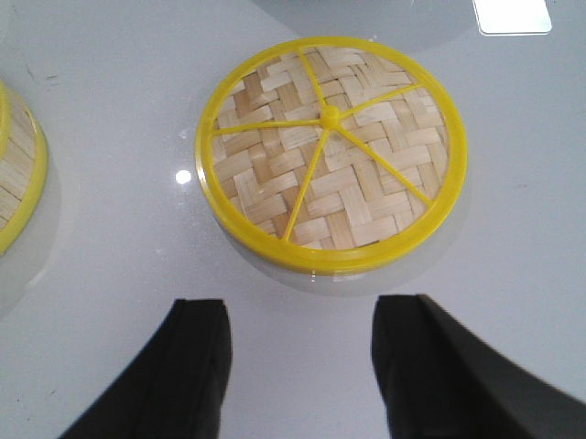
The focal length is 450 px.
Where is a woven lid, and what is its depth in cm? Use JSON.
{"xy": [330, 144], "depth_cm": 34.5}
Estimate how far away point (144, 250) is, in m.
0.35
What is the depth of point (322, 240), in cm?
32.8
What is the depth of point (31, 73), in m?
0.43
